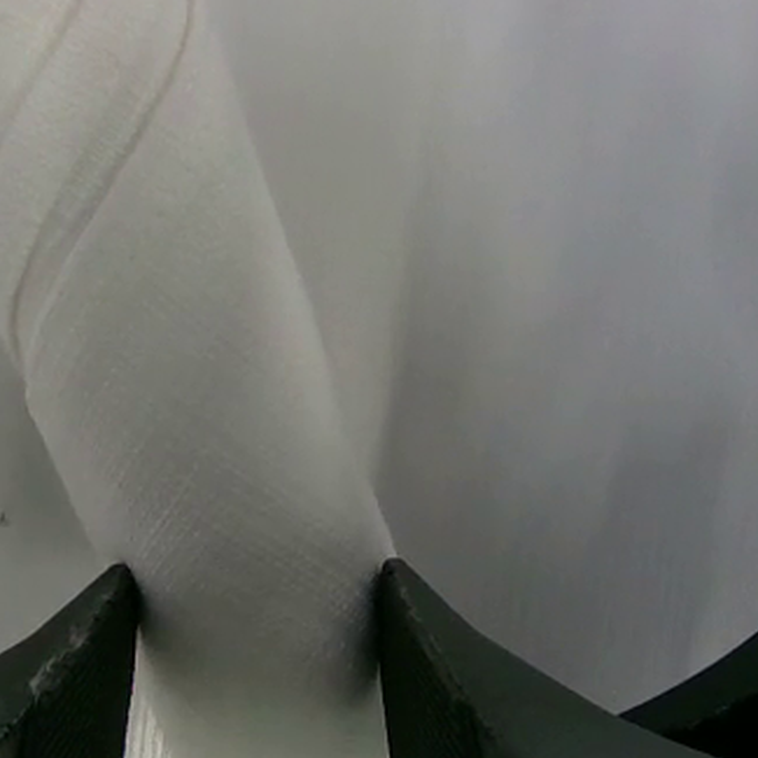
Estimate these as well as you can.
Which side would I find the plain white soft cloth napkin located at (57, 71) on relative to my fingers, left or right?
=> left
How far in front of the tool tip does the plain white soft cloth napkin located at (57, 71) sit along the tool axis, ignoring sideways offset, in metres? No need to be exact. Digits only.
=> 0.05
